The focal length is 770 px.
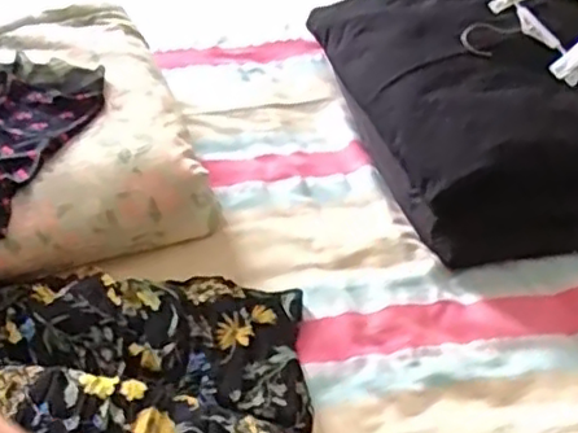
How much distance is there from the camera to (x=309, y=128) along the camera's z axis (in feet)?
3.469

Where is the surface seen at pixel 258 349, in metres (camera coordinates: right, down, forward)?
(-0.029, 0.124, 0.715)

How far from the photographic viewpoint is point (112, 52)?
101.2 cm

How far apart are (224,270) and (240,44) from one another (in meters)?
0.548

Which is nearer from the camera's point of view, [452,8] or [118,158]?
[118,158]

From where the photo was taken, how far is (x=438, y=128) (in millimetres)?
894

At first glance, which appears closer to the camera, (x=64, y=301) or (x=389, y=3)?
(x=64, y=301)

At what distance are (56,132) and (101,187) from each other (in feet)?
0.341

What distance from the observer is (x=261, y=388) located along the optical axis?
676mm

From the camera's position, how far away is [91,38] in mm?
1023

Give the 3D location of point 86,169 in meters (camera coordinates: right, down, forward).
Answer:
(-0.220, -0.051, 0.818)

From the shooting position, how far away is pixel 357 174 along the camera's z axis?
3.166 ft

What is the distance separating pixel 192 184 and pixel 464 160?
29.2 cm

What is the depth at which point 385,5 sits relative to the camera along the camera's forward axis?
1.085 metres

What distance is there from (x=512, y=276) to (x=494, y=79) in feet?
0.780

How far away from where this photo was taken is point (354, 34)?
107.2cm

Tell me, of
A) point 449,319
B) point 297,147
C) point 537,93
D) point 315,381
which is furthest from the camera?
point 297,147

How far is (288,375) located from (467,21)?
1.816ft

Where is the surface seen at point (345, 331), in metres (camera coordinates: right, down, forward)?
(0.055, 0.114, 0.766)

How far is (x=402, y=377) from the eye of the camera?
0.727 m

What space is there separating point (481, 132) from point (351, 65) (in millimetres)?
247

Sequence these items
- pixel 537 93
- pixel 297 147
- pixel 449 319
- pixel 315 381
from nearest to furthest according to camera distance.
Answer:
pixel 315 381 → pixel 449 319 → pixel 537 93 → pixel 297 147

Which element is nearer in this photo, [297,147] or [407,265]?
[407,265]
